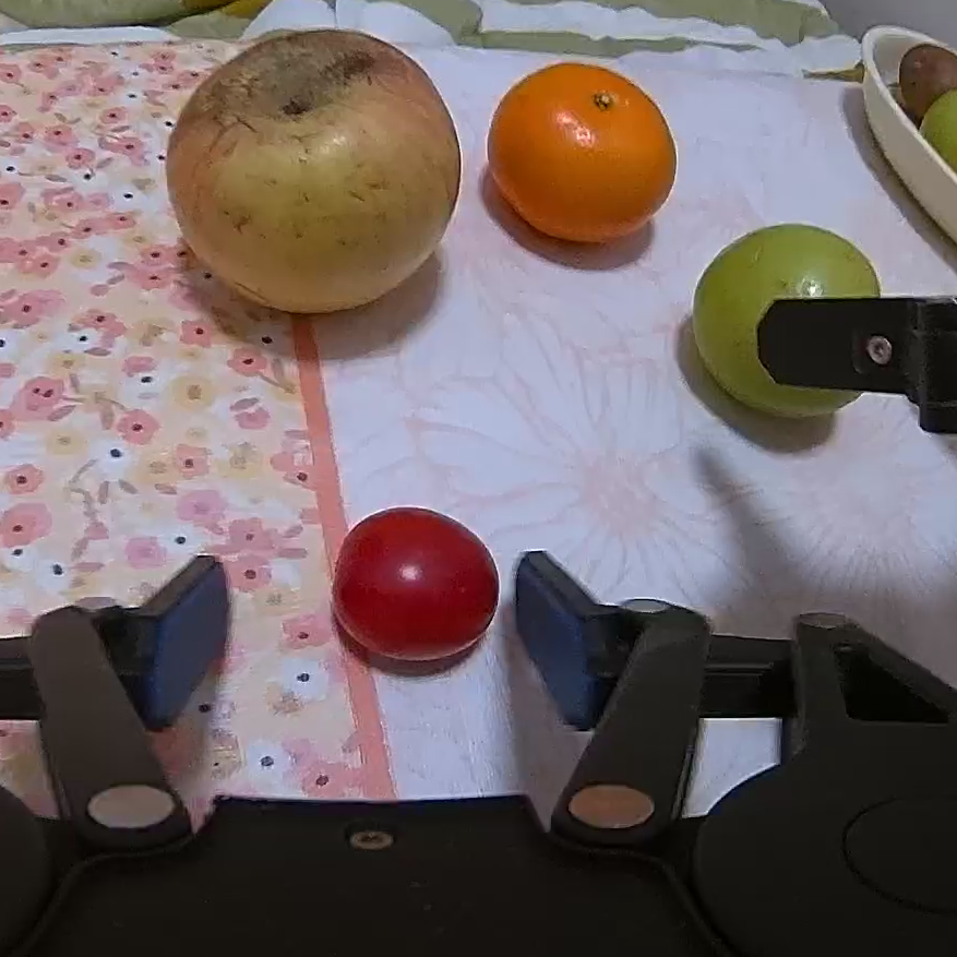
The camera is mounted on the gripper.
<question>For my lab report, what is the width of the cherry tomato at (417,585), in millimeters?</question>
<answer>32 millimeters.</answer>
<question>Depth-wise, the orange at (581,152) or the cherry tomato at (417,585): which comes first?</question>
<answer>The cherry tomato.</answer>
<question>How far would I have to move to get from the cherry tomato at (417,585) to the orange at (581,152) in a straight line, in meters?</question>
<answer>0.131 meters.</answer>
